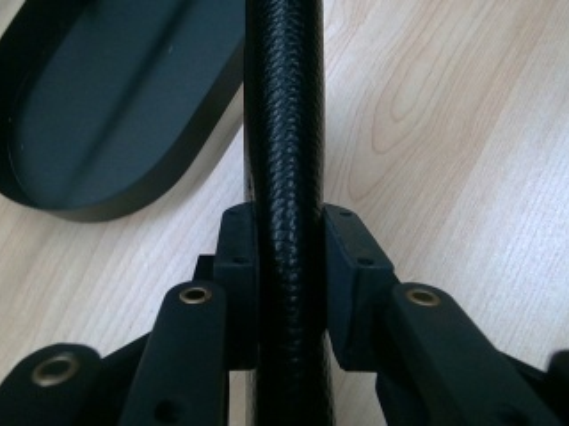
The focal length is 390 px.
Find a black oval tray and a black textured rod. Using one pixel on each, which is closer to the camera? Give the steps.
Black oval tray: at (109, 84), depth: about 26.1 cm
Black textured rod: at (283, 89), depth: about 9.6 cm
Depths: 9.6 < 26.1
Closer: black textured rod
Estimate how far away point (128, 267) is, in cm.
22.7
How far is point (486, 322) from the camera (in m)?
0.18
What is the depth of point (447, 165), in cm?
20.1
